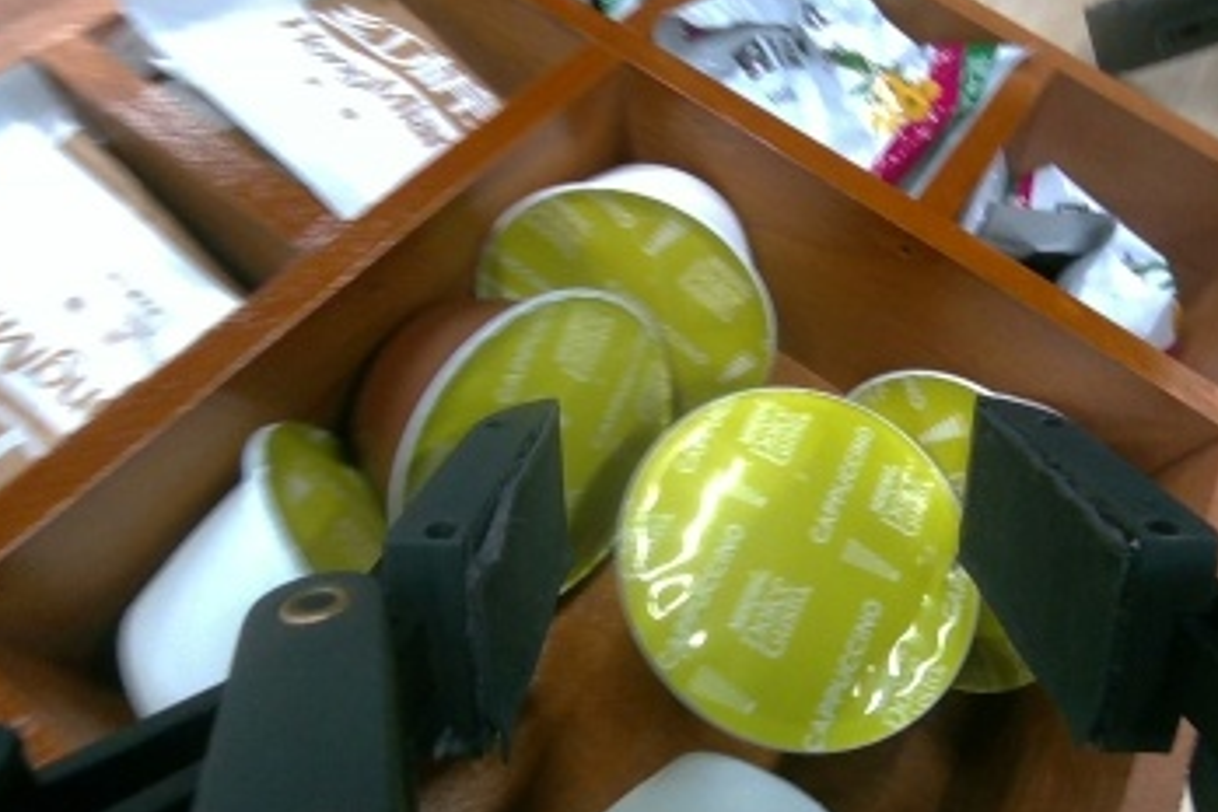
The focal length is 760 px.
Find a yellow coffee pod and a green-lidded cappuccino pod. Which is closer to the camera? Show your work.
Yellow coffee pod: at (803, 624), depth ≈ 10.1 cm
Green-lidded cappuccino pod: at (586, 236), depth ≈ 12.3 cm
Comparison: 10.1 < 12.3
Closer: yellow coffee pod
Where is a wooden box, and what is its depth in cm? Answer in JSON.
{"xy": [897, 292], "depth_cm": 13.8}
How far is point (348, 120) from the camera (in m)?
0.13
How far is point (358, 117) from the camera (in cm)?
12.9
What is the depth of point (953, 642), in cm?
9.7
